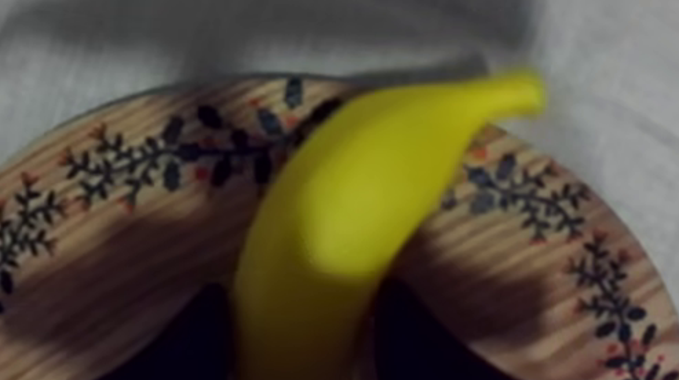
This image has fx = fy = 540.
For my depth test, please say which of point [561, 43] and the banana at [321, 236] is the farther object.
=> point [561, 43]
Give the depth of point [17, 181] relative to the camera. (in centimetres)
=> 13.0 centimetres
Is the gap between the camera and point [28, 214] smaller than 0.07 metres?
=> no
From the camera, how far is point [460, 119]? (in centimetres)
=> 12.1 centimetres
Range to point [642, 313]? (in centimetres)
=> 14.9 centimetres
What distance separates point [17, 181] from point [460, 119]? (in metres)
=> 0.118 metres
